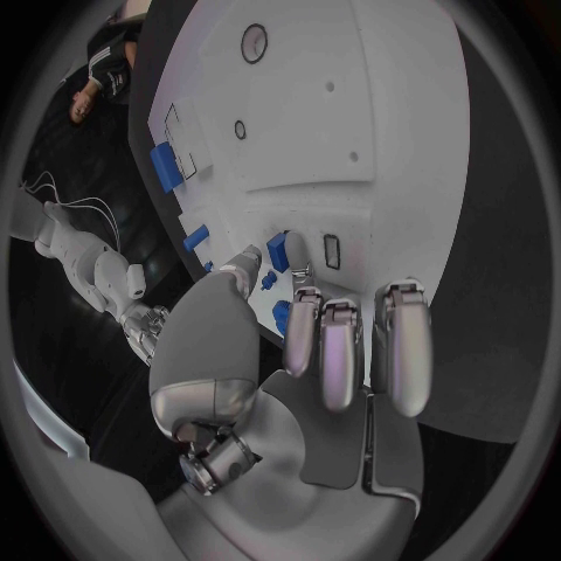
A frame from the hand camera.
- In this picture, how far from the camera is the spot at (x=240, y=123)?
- 9.2cm
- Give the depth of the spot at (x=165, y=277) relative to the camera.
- 99.2cm
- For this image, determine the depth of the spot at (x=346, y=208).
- 8.9cm
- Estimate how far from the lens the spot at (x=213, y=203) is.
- 18.7cm
